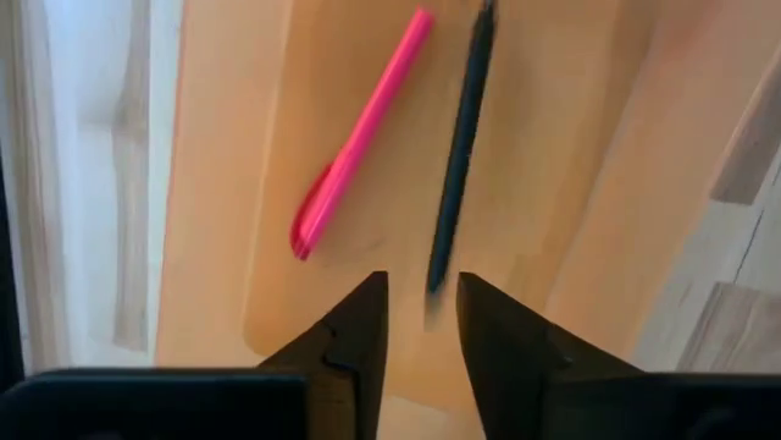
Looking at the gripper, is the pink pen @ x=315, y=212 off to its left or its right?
Left.

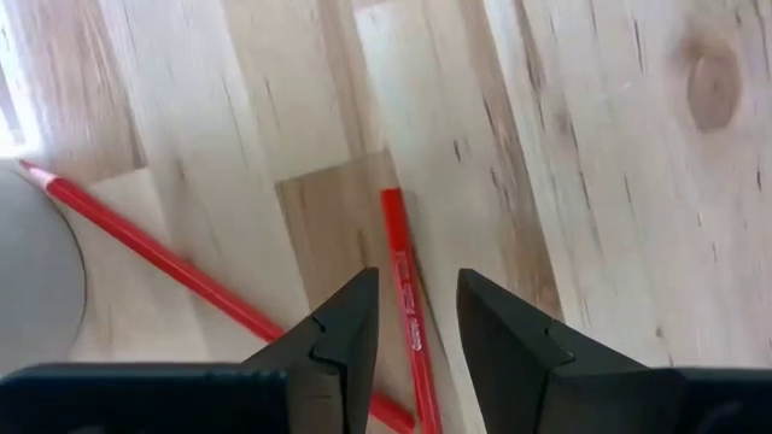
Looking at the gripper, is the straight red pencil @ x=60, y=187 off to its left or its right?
Left.

